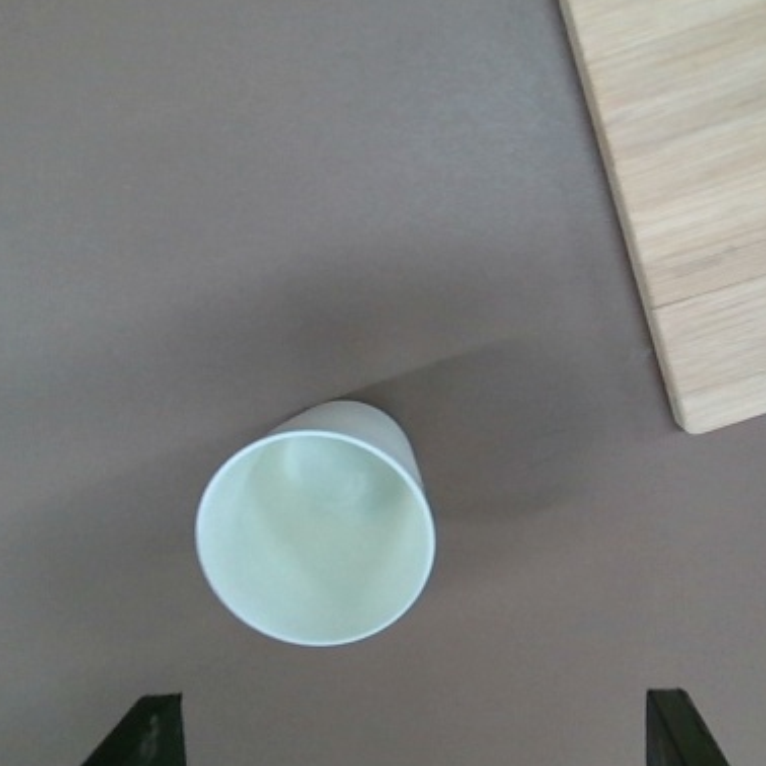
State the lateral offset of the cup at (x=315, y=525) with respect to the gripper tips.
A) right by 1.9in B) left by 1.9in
B
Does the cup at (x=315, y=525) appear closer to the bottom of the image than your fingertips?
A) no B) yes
A
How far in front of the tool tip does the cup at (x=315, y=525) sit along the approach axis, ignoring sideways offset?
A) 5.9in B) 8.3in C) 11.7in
A
